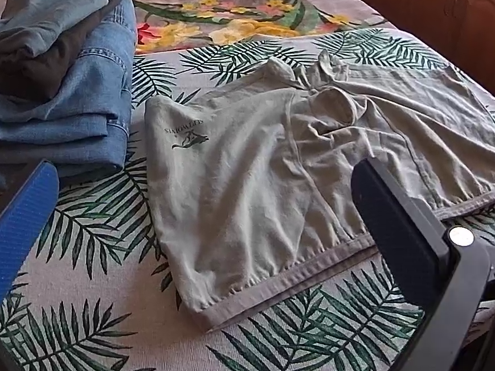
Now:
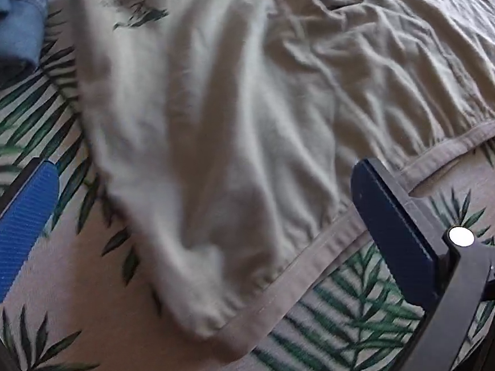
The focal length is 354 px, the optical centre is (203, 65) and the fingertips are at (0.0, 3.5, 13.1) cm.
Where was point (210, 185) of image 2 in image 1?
[216, 239]
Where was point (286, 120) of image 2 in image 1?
[273, 208]
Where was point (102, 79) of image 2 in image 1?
[162, 179]
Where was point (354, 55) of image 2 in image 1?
[331, 166]
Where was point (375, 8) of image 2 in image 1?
[359, 129]
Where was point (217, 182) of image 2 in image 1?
[220, 238]
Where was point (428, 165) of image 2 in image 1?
[369, 240]
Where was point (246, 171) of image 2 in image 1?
[236, 233]
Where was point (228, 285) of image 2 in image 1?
[215, 291]
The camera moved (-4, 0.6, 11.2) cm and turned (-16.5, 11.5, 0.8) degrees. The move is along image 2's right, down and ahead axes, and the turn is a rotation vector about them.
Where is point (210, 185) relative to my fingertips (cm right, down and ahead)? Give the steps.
Same point in image 1: (216, 239)
Lens distortion: noticeable, but triangulation still works here
Without the rotation = (216, 239) rotated by (16.5, -11.5, -0.8) degrees = (148, 127)
Parallax in x = 148 - 210 = -62 px
Pixels from centre = 148 - 203 = -55 px
Depth = (focal length * move right - pixels from centre * move ahead) / parallax = (354 * (-4) - (-55) * 11.2) / (-62) = (-1416 - (-616)) / (-62) = -800 / (-62) = 12.9 cm
Right of the camera ~ 0.3 cm
Down from the camera ~ 4.6 cm
Offset = (right, down, depth) - fingertips = (0.3, 4.6, 12.9) - (0.0, 3.5, 13.1) = (0.3, 1.1, -0.2) cm
Between the fingers? maybe
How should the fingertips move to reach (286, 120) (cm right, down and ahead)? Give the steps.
Same point in image 1: (273, 208)
Lens distortion: noticeable, but triangulation still works here
Without the rotation = (273, 208) rotated by (16.5, -11.5, -0.8) degrees = (199, 97)
Parallax in x = 199 - 286 = -87 px
Pixels from centre = 199 - 203 = -4 px
Depth = (focal length * move right - pixels from centre * move ahead) / parallax = (354 * (-4) - (-4) * 11.2) / (-87) = (-1416 - (-44.8)) / (-87) = -1371.2 / (-87) = 15.8 cm
Right of the camera = (x - centre x) * depth / focal length = (286 - 203) * 15.8 / 354 = 3.7 cm
Down from the camera = (y - centre y) * depth / focal length = (120 - 65) * 15.8 / 354 = 2.5 cm
Offset = (right, down, depth) - fingertips = (3.7, 2.5, 15.8) - (0.0, 3.5, 13.1) = (3.7, -1.0, 2.7) cm
Between the fingers? no
